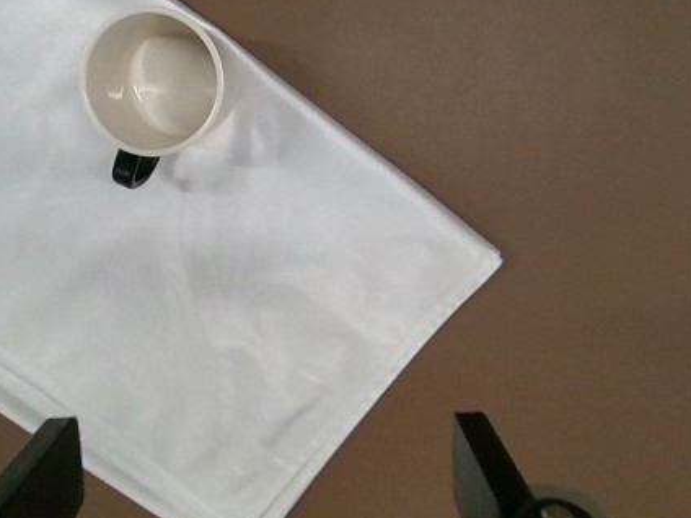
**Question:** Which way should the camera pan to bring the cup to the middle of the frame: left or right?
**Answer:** left

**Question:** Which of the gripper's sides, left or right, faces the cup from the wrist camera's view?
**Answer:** left

